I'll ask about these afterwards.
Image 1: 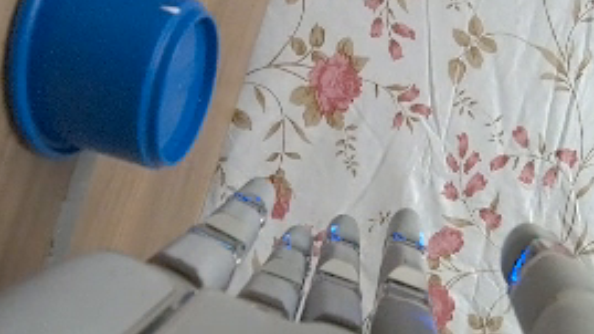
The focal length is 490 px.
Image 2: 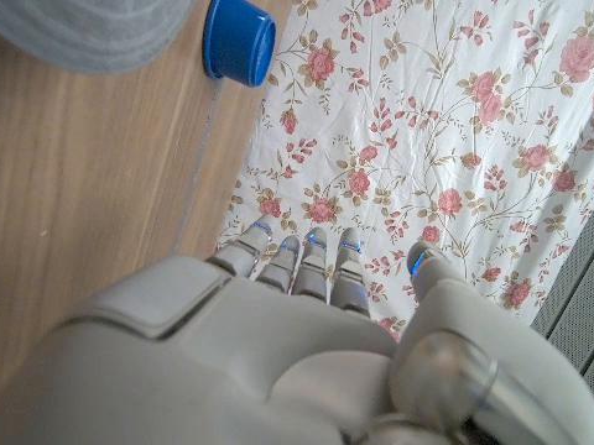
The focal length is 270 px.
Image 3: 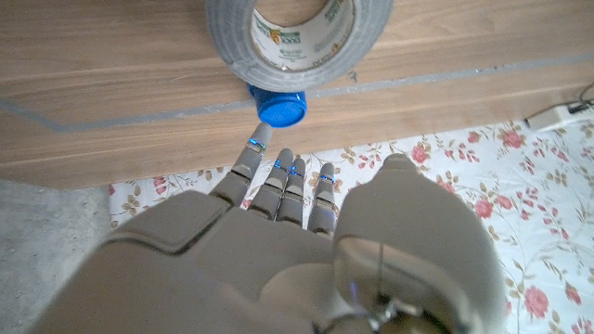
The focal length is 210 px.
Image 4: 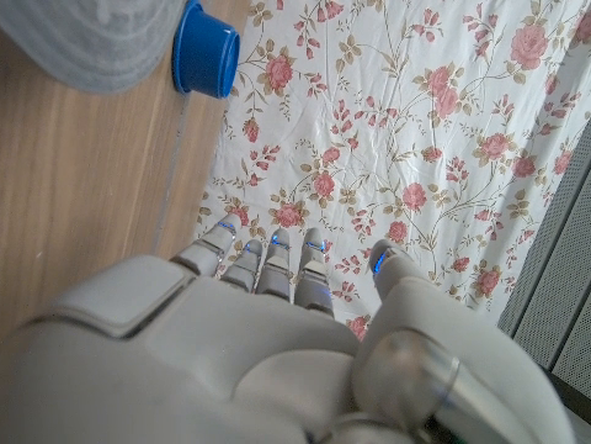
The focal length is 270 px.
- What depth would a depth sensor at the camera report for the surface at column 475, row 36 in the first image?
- The depth is 524 mm.
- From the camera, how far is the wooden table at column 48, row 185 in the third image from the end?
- I'd say 159 mm.
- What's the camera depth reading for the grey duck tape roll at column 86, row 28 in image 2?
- Its depth is about 88 mm.
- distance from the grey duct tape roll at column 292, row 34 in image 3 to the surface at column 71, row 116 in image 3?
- Close to 302 mm.
